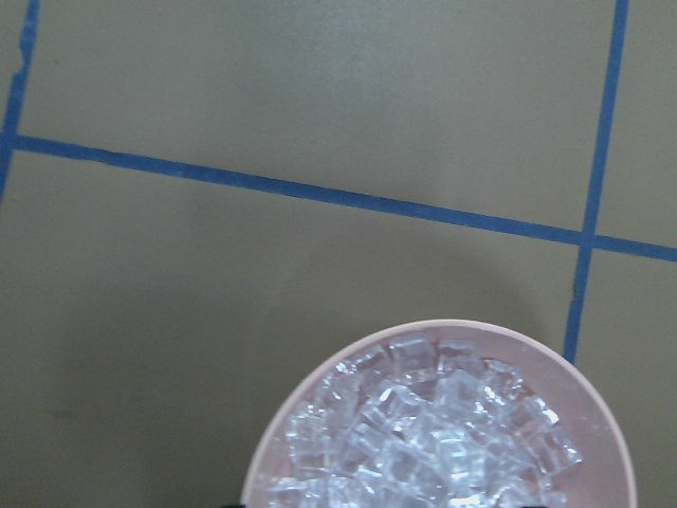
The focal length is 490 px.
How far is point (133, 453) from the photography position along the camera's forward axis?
32.4 centimetres

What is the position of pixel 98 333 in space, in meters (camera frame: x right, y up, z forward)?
(-0.160, -0.054, 0.324)

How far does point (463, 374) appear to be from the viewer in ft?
0.914

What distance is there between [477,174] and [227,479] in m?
0.271

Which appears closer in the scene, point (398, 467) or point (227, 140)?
point (398, 467)

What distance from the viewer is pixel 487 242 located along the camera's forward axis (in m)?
0.347

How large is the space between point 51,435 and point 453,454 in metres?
0.258

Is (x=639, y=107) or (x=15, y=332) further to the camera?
(x=639, y=107)

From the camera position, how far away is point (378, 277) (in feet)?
1.115

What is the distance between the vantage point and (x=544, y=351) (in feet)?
0.816

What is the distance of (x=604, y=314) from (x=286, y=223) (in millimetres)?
238

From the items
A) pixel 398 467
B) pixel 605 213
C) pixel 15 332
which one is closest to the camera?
pixel 398 467

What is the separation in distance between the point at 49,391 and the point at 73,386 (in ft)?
0.052

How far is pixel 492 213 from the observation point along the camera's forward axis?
348mm

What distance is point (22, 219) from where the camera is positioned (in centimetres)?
32.2

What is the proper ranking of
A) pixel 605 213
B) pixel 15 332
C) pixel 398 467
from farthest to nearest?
pixel 605 213 > pixel 15 332 > pixel 398 467

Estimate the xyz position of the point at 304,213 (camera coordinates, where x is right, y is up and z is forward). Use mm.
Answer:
(-25, 27, 337)

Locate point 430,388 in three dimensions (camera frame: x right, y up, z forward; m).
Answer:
(0.054, -0.081, 0.292)

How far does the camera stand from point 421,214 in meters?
0.343

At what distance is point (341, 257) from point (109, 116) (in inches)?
7.17

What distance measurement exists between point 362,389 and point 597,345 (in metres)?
0.183

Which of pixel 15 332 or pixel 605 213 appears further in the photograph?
pixel 605 213

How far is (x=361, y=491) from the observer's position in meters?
0.279
